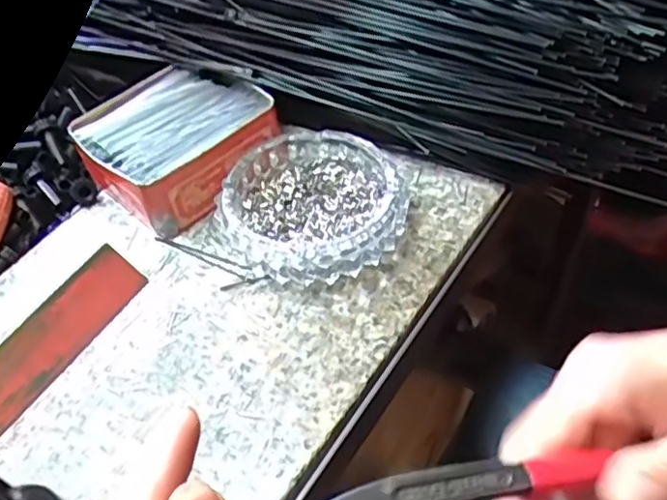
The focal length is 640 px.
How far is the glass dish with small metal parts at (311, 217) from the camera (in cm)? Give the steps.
Edges: (216, 207), (408, 207)
Actual size: about 12.9 cm
Size in pixels = 408 - 216 = 192 px
Distance from the camera = focal length * actual size / size in pixels = 640 * 12.9 / 192 = 43.0 cm
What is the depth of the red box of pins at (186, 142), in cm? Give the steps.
Edges: (99, 189), (265, 91)
Actual size: about 13.9 cm
Size in pixels = sqrt((265 - 99)^2 + (189 - 91)^2) = 193 px
Distance from the camera = focal length * actual size / size in pixels = 640 * 13.9 / 193 = 46.1 cm
